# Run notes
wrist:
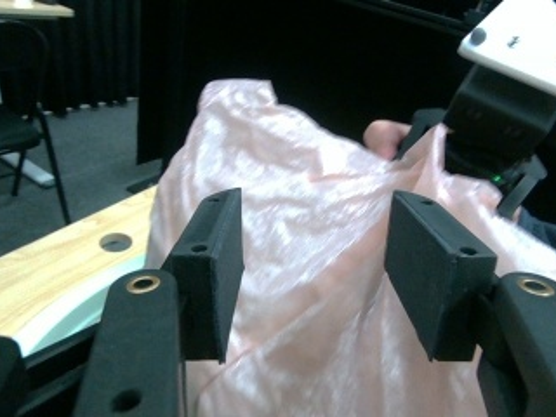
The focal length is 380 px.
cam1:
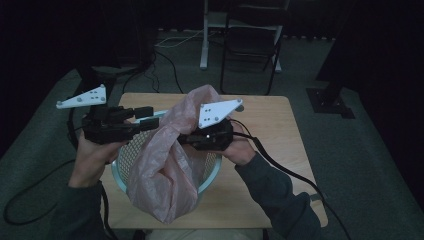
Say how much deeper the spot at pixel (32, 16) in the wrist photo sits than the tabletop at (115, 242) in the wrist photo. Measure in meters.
0.74 meters
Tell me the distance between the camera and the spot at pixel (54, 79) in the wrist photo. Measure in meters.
2.18 meters
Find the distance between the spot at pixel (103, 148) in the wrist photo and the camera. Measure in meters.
2.09 meters
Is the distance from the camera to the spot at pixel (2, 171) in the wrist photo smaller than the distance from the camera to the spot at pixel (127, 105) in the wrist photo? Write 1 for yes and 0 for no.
1
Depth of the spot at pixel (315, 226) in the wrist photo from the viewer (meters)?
0.14 meters
